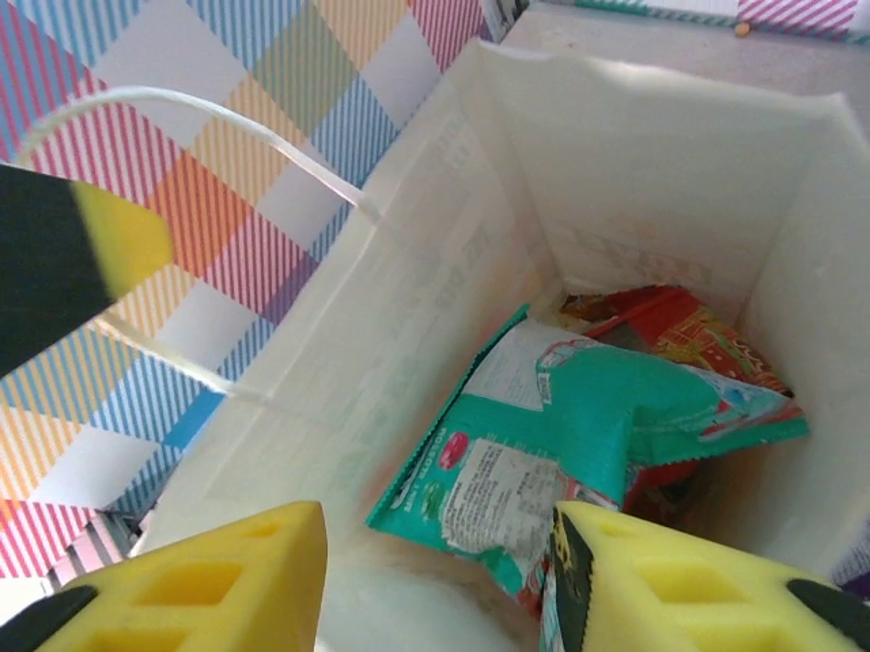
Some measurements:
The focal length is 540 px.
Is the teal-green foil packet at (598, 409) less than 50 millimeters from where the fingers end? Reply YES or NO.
NO

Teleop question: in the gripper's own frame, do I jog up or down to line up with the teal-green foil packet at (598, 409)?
down

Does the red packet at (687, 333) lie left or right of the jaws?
right

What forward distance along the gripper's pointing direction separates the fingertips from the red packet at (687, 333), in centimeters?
14.3 centimeters

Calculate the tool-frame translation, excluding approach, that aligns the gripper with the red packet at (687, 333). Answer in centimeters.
right by 11.2 centimeters; down by 3.4 centimeters

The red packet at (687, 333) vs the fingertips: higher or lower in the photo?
higher

